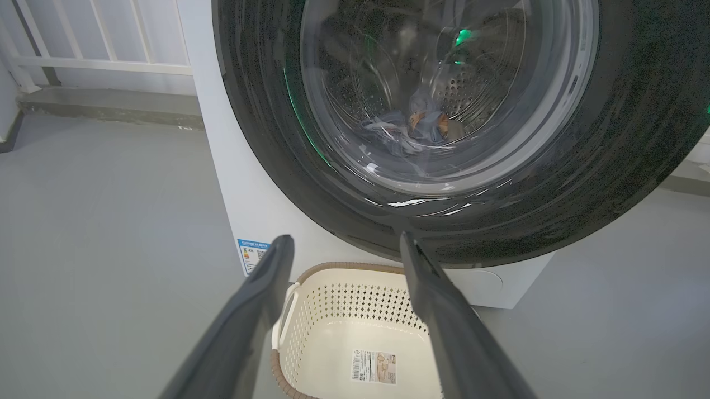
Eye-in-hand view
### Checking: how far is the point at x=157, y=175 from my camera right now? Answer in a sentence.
The depth is 30.6 inches.

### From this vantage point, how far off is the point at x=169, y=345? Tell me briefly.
Around 17.9 inches.

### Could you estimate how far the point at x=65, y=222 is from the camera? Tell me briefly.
Roughly 24.5 inches.

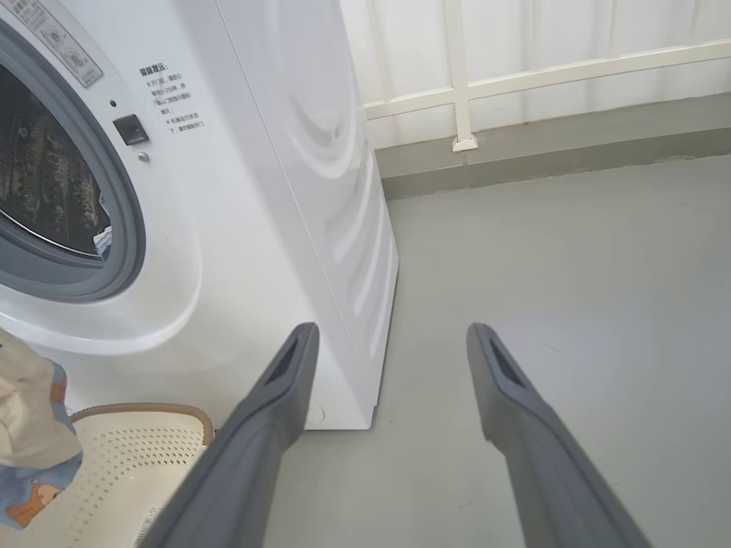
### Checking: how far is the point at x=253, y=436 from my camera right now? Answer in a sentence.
The depth is 2.8 inches.

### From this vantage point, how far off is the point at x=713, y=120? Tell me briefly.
Around 32.0 inches.

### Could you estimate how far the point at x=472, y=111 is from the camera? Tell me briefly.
Roughly 40.0 inches.

